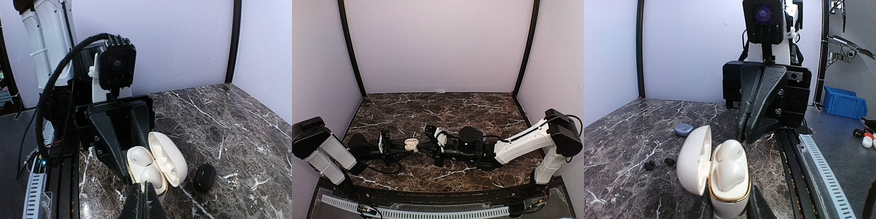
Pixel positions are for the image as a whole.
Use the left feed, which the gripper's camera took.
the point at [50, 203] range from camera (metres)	0.235
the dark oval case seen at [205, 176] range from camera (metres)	0.269
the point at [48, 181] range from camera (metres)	0.278
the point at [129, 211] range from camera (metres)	0.062
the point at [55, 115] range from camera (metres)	0.350
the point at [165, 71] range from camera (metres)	0.645
